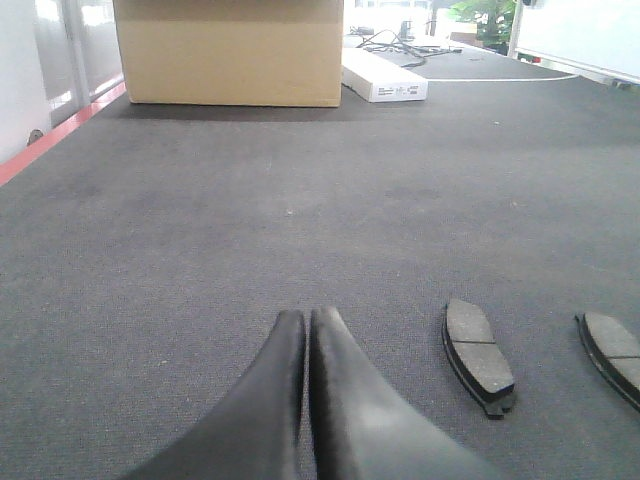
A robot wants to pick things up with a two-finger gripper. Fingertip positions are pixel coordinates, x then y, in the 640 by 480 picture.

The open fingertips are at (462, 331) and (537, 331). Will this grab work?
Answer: No

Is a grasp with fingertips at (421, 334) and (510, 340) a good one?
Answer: Yes

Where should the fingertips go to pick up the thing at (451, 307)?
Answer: [[429, 349], [508, 351]]

